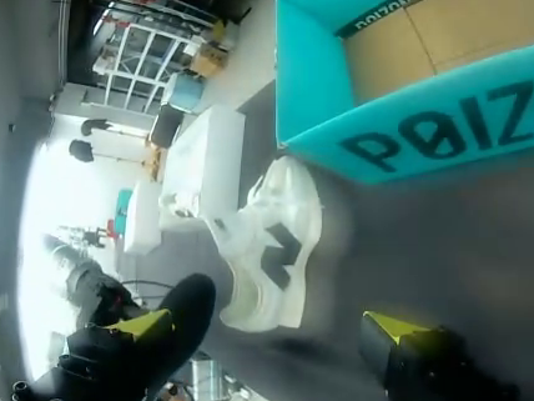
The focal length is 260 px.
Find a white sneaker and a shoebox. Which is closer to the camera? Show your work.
White sneaker: at (268, 239), depth: about 38.0 cm
Shoebox: at (443, 43), depth: about 23.2 cm
Depths: 23.2 < 38.0
Closer to the camera: shoebox
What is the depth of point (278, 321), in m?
0.40
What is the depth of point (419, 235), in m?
0.27
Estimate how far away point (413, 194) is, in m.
0.28
